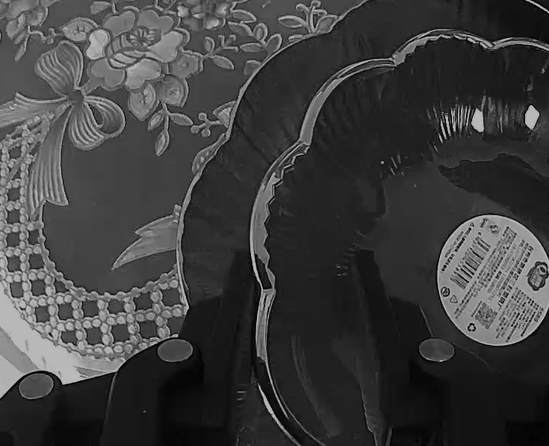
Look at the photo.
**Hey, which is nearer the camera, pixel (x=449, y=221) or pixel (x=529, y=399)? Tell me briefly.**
Between pixel (x=529, y=399) and pixel (x=449, y=221), the nearer to the camera turns out to be pixel (x=529, y=399).

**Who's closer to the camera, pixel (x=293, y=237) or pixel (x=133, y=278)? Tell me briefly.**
Of pixel (x=293, y=237) and pixel (x=133, y=278), the one in front from the camera's view is pixel (x=293, y=237).

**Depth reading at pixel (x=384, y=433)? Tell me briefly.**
Along the camera's viewing axis, pixel (x=384, y=433) is 73 mm out.

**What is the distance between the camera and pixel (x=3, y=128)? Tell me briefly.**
From the lens, pixel (x=3, y=128) is about 185 mm away.

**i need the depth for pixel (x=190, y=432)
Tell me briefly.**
Measured from the camera, pixel (x=190, y=432) is 73 mm away.

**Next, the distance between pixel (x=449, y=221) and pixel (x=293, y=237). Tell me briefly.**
Straight-line distance, pixel (x=449, y=221) to pixel (x=293, y=237): 57 mm.

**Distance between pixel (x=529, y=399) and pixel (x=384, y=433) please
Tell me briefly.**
A string stretched from pixel (x=529, y=399) to pixel (x=384, y=433) would measure 28 mm.

